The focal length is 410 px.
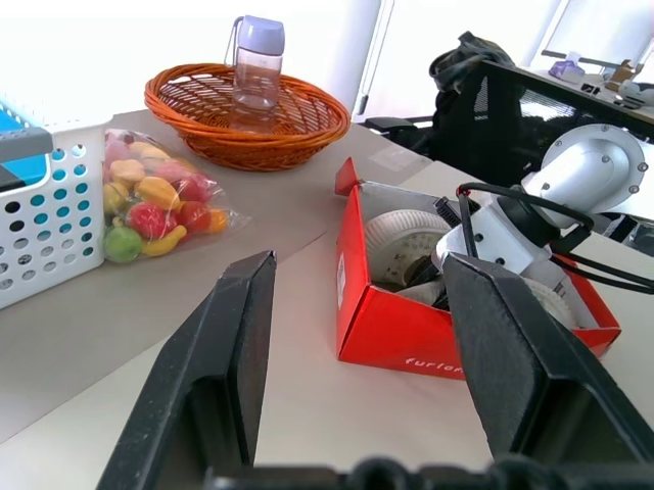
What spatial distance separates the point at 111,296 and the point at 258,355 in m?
0.28

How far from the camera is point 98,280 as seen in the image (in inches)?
12.42

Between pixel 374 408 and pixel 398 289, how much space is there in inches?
4.80

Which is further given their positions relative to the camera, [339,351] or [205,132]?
[205,132]

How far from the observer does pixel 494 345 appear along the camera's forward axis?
0.07 meters

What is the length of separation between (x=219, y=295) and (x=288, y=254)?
0.32 metres

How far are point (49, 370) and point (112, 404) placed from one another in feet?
0.16

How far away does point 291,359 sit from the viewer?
0.29 m

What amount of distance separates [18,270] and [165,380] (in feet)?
0.91

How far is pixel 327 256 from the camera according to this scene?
39.9cm

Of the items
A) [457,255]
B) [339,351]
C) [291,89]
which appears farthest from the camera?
[291,89]

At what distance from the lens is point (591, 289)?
332 millimetres

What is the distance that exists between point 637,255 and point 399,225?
435 millimetres

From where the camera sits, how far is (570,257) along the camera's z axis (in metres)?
0.30

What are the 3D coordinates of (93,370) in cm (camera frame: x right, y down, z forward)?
(-15.1, 7.8, 25.7)

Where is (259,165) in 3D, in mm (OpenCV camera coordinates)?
(-85, -102, 498)

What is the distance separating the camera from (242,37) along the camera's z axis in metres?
0.46

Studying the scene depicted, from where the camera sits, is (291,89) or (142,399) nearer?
(142,399)

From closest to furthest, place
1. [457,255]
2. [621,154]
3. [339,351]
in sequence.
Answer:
[457,255] → [621,154] → [339,351]

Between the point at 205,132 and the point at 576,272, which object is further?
the point at 205,132

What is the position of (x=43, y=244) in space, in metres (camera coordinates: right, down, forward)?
(-0.194, -0.003, 0.272)

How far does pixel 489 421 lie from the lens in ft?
0.25

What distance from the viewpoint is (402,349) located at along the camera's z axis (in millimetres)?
289
